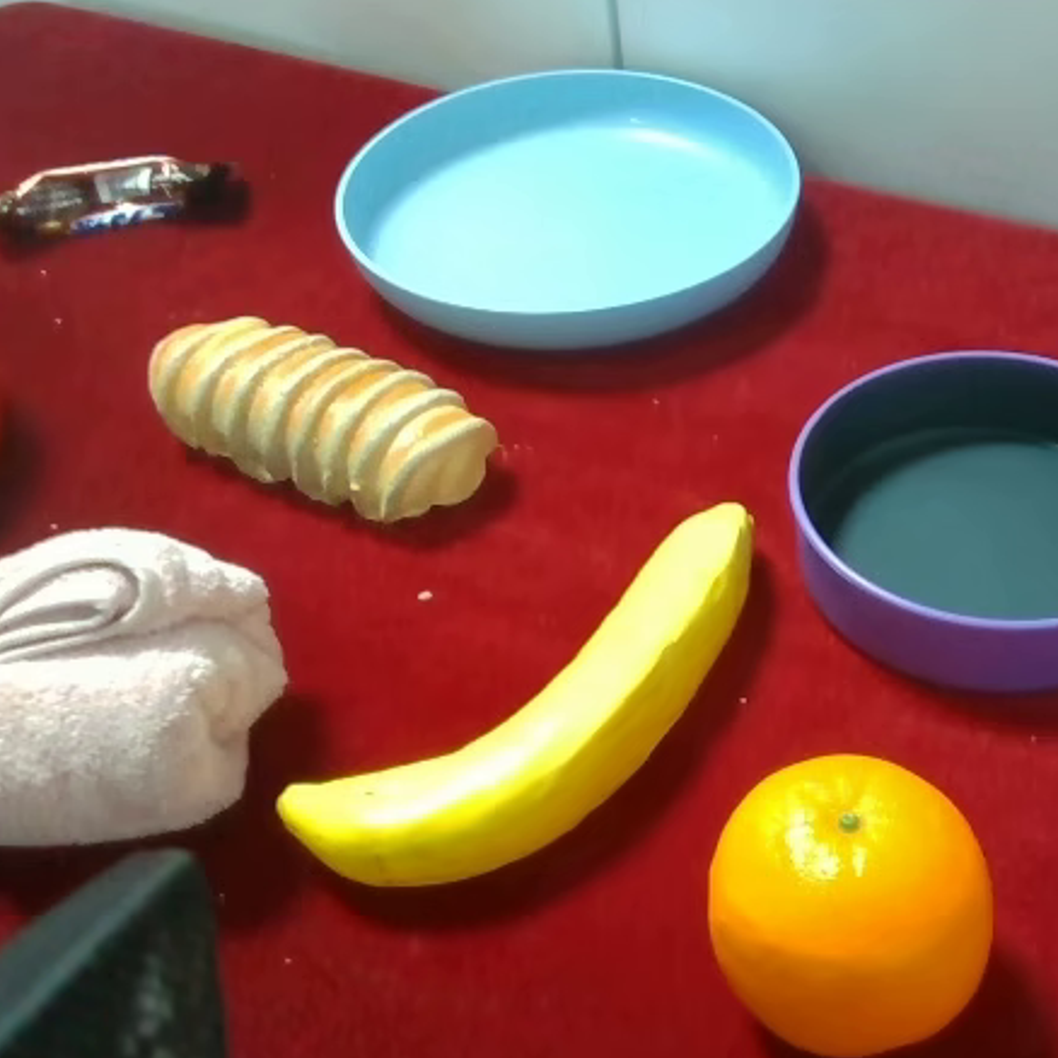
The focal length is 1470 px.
The span of the bread roll from edge to edge is 56 millimetres.
End to end, the bread roll spans about 141 millimetres.
In reality, the orange at (853, 904) is 73 millimetres wide.
